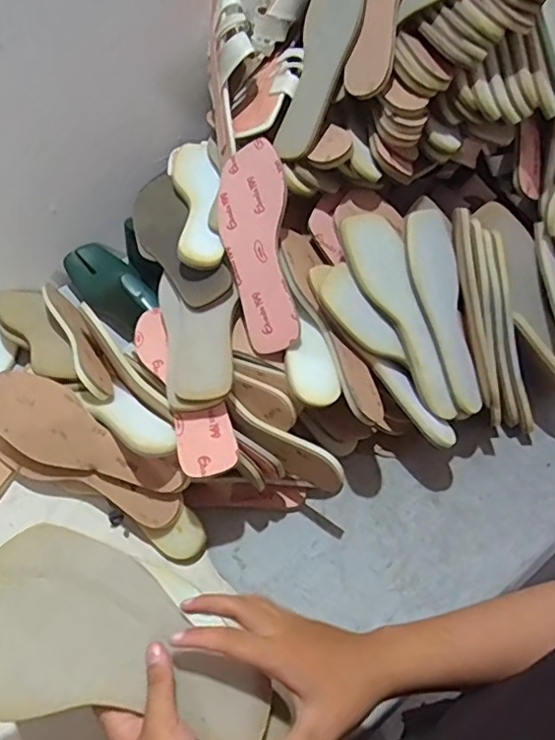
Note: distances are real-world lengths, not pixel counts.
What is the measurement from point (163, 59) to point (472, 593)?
71.4cm

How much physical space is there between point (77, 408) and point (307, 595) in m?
0.314

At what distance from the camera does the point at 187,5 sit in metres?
0.674

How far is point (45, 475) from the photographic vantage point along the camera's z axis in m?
0.623

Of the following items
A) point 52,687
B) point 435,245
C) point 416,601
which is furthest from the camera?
point 435,245

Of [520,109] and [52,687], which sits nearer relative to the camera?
[52,687]

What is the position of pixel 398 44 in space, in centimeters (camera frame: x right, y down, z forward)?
(12.8, -34.6, 60.3)

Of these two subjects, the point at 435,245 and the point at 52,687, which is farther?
the point at 435,245

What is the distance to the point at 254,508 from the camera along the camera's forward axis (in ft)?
2.080

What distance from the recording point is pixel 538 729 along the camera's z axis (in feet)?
0.826

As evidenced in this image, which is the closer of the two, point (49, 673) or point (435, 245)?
point (49, 673)

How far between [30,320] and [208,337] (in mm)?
283

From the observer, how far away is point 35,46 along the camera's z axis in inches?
24.10

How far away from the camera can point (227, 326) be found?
60.3 centimetres

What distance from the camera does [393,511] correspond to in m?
0.640

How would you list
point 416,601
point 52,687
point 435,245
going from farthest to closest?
point 435,245 → point 416,601 → point 52,687

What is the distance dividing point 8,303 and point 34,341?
101 mm

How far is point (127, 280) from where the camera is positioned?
0.721 meters

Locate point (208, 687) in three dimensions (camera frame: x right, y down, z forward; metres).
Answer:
(-0.049, 0.223, 0.397)

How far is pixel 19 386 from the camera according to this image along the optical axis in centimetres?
61.7

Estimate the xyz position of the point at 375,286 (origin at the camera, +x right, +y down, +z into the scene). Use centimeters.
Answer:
(10.5, -8.9, 60.8)

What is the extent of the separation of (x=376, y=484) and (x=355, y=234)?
0.285 m

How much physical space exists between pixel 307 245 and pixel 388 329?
5.47 inches
